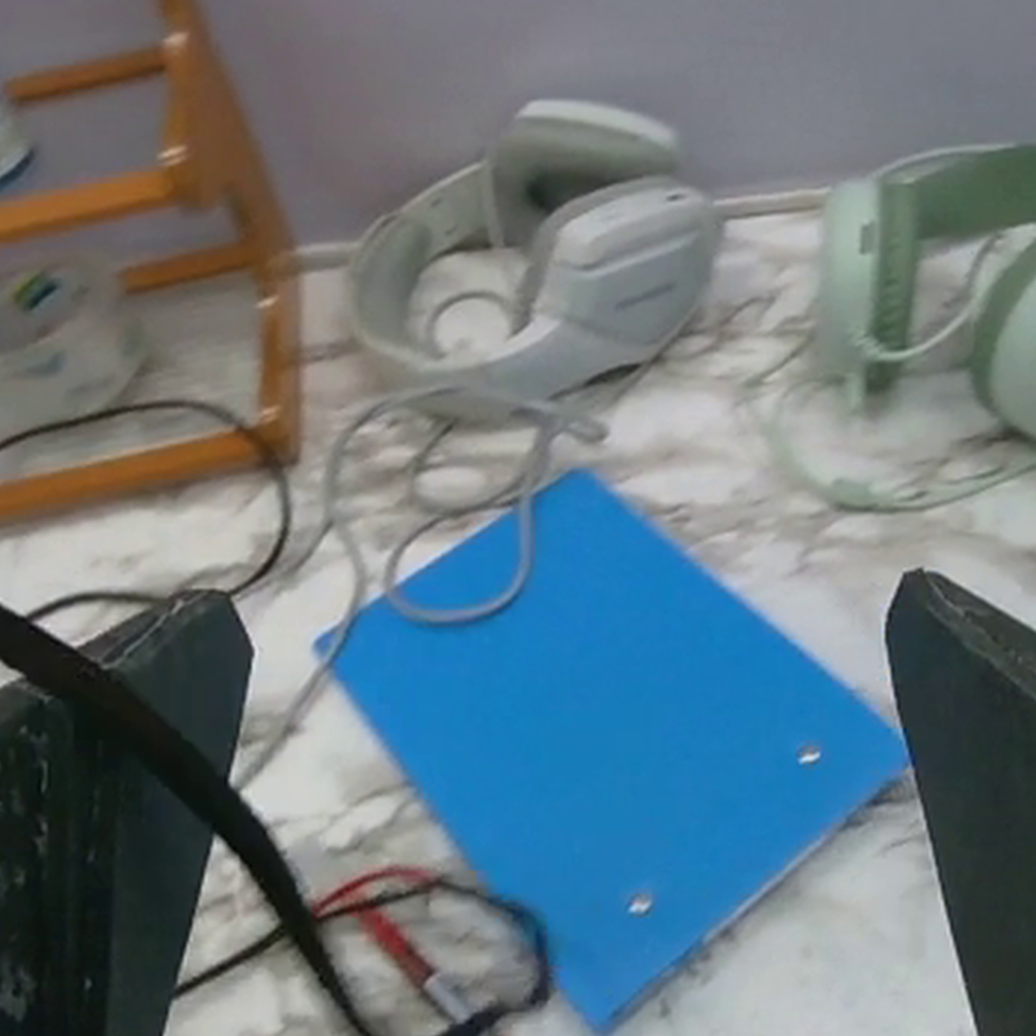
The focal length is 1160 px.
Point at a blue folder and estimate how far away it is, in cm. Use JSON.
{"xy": [626, 747], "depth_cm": 47.5}
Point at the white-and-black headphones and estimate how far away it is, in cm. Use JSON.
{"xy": [643, 250], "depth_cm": 58.7}
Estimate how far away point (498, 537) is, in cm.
57.0
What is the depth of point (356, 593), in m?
0.562
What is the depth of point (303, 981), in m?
0.445
